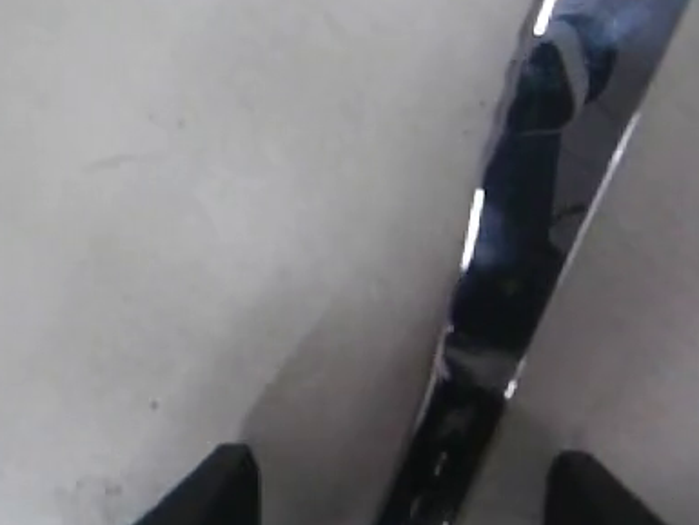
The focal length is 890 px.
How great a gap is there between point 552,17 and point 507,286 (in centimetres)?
3.3

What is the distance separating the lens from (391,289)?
0.383ft

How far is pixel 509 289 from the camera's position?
0.115 m

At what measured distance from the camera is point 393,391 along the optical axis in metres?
0.119

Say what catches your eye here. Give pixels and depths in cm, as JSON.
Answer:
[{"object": "knife", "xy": [536, 237], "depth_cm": 11.3}, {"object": "steel", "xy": [400, 478], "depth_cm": 12.1}]

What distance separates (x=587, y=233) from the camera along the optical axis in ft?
0.370

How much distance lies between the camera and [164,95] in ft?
0.378

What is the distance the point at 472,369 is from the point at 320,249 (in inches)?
1.01

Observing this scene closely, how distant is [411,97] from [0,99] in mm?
52

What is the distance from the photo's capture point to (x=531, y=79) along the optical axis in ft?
0.361

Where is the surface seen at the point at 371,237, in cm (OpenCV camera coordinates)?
(0.3, -0.3, 11.6)

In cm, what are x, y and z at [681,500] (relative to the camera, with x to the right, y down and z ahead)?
(4.4, 3.2, 11.8)

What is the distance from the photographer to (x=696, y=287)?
11.3 cm

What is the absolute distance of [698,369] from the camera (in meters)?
0.115

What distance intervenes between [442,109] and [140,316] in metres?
0.048
